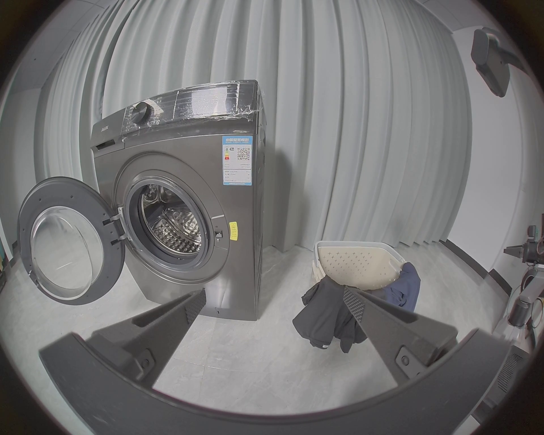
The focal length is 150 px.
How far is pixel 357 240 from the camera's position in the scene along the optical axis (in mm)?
1074

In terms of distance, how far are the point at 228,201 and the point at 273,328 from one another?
591 mm

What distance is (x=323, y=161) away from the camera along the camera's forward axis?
85.3 centimetres

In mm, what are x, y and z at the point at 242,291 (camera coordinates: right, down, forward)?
(-102, 263, 485)

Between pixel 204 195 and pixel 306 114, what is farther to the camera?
pixel 306 114

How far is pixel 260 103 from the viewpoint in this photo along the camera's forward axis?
28.5 centimetres

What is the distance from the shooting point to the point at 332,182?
2.923 ft

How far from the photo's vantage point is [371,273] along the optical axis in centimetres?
63.2

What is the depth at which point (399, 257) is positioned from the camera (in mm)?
495

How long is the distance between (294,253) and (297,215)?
0.304 metres

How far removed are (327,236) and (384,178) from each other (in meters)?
0.639

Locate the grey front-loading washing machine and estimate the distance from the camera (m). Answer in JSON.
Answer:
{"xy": [238, 248], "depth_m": 0.410}

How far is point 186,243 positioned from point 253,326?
19.30 inches

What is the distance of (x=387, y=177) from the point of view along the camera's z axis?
91.8 cm

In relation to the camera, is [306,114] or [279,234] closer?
[306,114]

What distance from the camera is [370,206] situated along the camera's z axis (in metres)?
0.950

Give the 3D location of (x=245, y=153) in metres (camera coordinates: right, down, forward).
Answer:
(-0.058, -0.142, 0.306)

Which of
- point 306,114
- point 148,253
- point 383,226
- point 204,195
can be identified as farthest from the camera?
point 383,226
